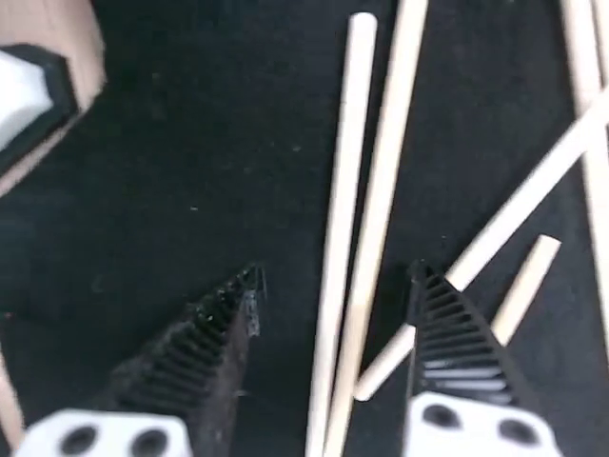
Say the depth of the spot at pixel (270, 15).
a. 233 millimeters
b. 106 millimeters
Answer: b.
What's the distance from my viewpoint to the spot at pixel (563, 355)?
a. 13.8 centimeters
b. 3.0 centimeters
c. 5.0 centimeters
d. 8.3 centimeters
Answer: a.
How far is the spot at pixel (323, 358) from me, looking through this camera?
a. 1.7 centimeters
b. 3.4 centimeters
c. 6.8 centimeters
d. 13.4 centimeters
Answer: d.
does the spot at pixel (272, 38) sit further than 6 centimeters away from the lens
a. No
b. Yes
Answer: b.
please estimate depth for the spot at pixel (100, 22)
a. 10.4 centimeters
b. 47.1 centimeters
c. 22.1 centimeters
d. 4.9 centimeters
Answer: a.
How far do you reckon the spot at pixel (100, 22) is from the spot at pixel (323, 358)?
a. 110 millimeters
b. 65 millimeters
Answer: a.
